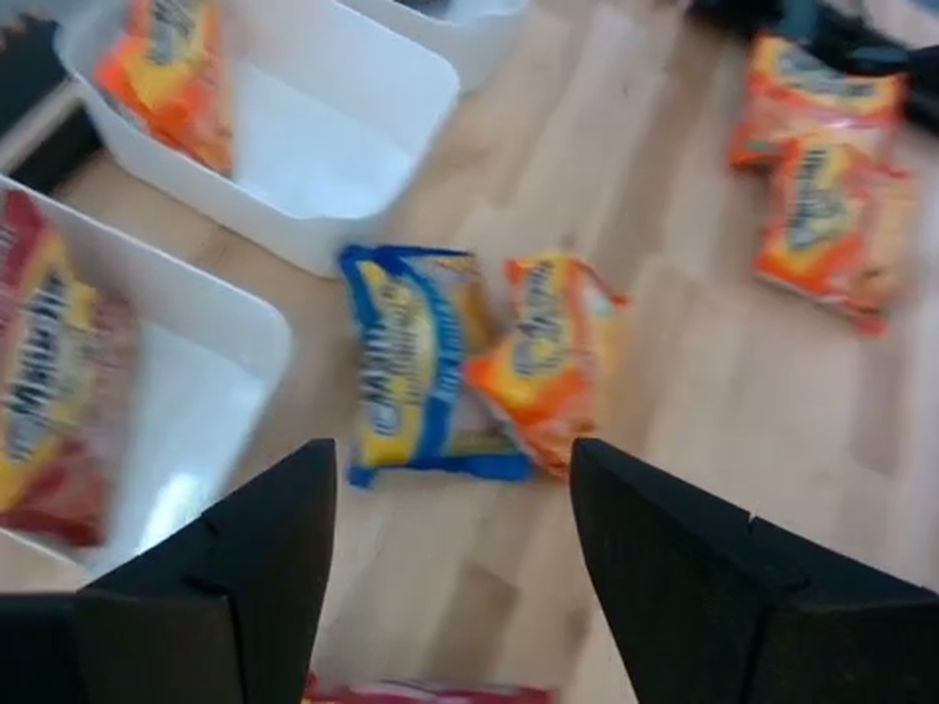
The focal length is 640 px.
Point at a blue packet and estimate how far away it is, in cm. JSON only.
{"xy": [431, 429], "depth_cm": 33.6}
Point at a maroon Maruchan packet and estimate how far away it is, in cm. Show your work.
Pixel: (34, 351)
Edge pixels: (3, 525), (60, 237)
Size in the image = √((60 - 3)² + (525 - 237)²) = 294 px
Real size ≈ 12.1 cm
Distance = focal length · real size / size in the image = 640 · 12.1 / 294 = 26.3 cm
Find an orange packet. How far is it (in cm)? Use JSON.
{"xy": [542, 378], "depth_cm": 33.7}
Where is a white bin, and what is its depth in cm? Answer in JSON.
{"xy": [343, 90], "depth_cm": 43.3}
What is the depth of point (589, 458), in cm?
9.7
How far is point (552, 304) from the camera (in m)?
0.357
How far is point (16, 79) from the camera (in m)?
1.377
